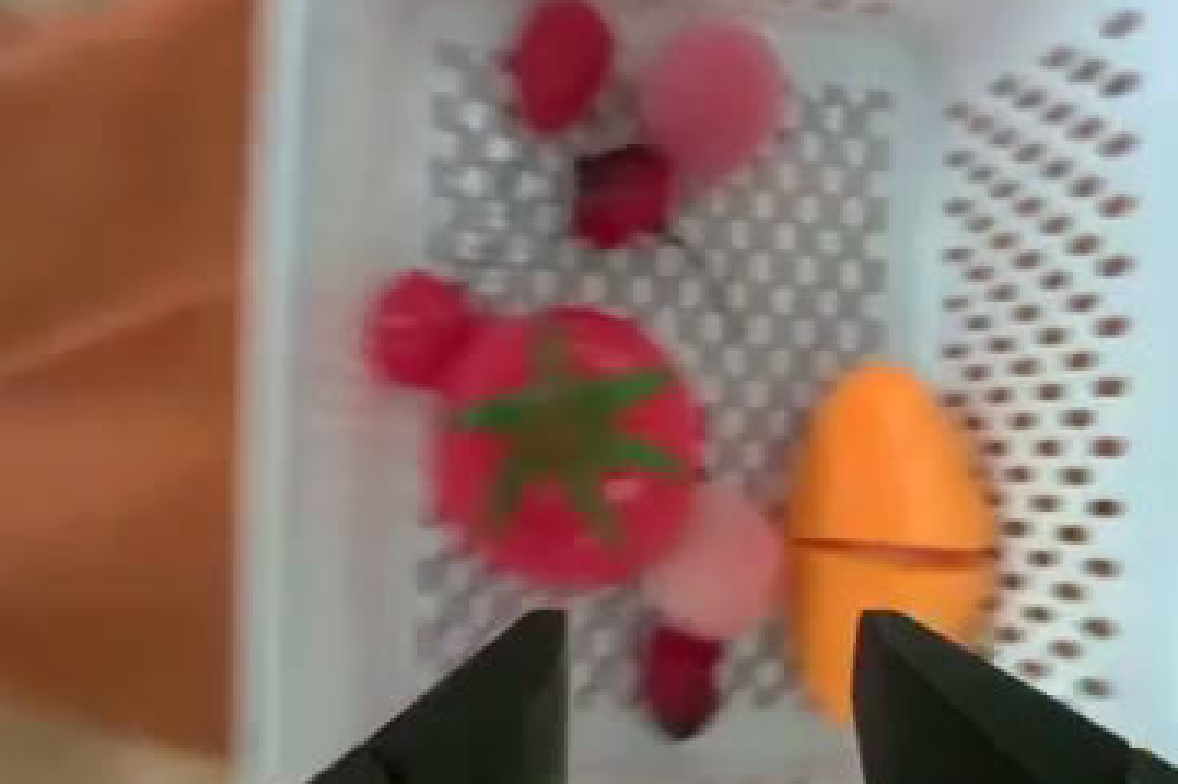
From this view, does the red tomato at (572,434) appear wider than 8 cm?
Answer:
No.
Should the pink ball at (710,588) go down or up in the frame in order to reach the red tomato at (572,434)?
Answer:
up
